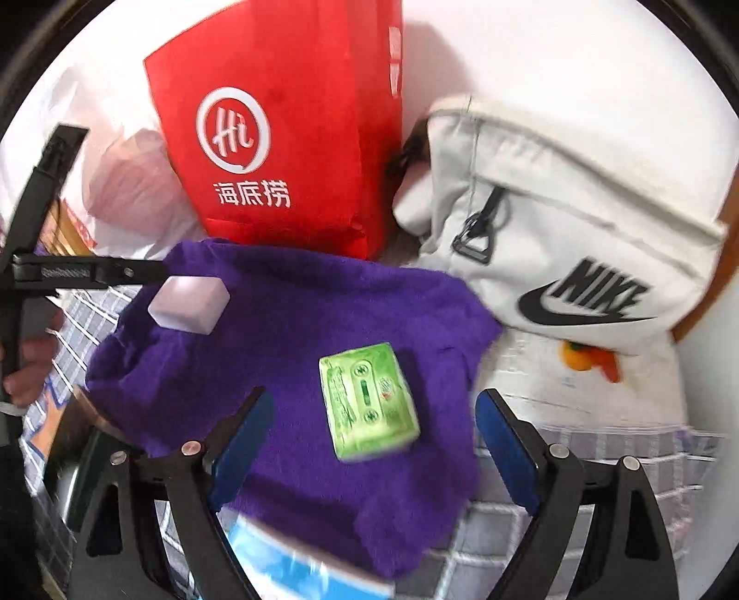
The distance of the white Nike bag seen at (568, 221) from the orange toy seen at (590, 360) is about 14.4 cm.
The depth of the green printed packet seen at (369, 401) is 17.9 cm.
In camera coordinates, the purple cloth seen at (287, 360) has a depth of 22.3 cm.
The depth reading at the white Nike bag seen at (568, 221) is 15.7 cm.
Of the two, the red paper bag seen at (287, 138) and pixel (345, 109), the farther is the red paper bag seen at (287, 138).
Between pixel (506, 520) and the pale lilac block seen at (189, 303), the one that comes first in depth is pixel (506, 520).
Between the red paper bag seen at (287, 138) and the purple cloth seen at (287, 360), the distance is 17.7 cm.
